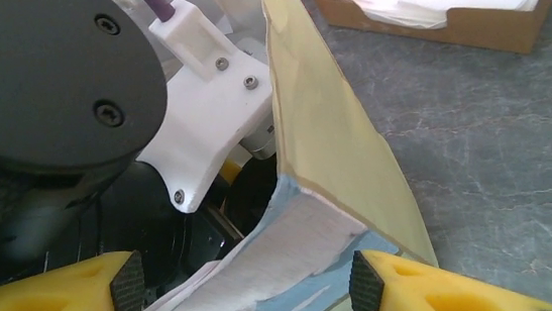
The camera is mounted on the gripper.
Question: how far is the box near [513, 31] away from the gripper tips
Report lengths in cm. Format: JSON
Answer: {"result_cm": 32.9}

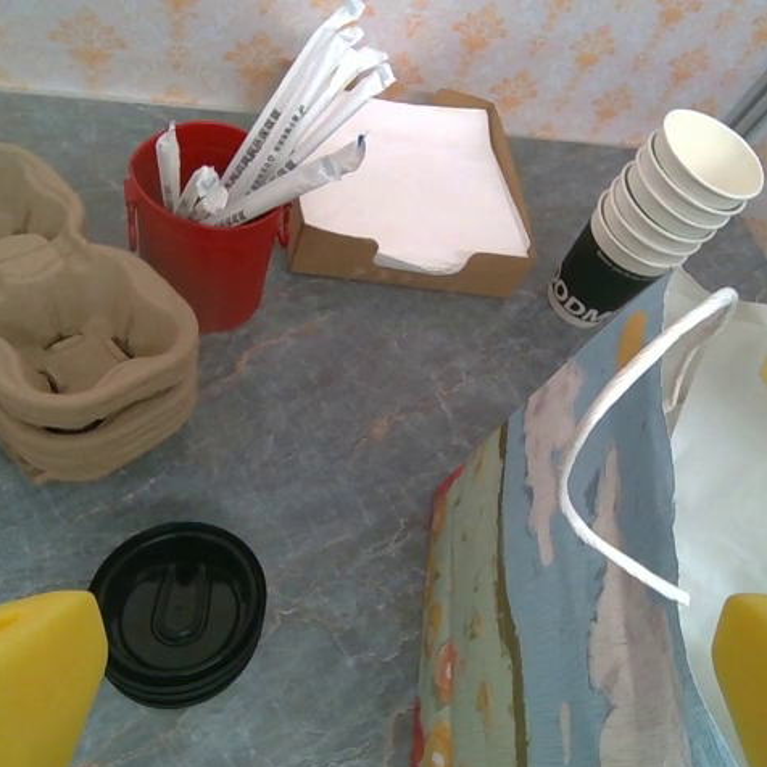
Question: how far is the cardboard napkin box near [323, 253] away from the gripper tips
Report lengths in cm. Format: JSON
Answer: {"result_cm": 44.2}

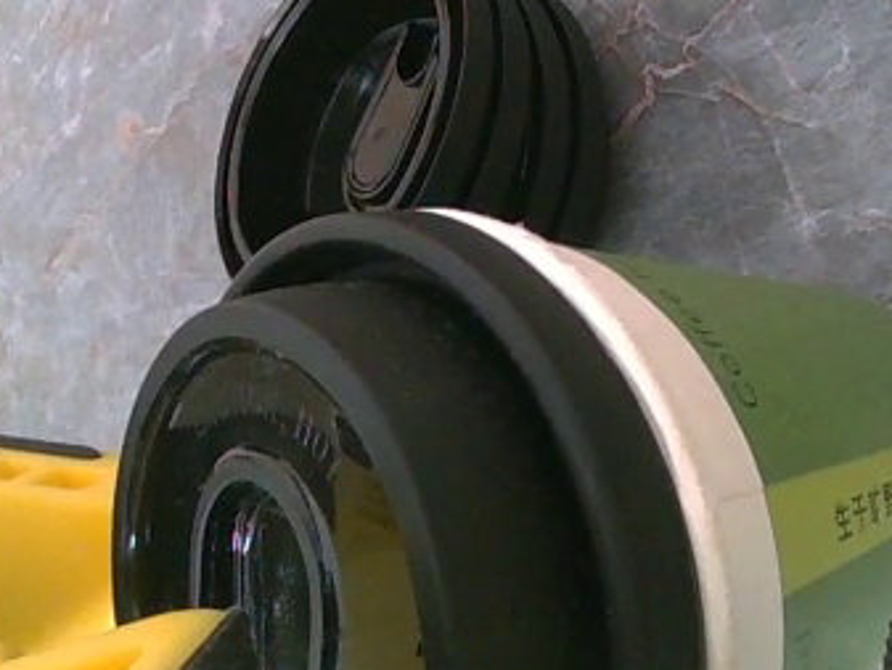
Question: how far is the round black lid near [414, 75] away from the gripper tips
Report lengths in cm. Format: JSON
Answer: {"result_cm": 16.5}

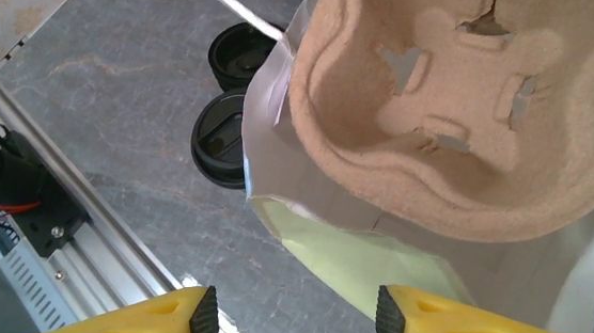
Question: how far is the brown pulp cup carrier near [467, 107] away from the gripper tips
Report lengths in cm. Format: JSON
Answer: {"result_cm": 9.5}

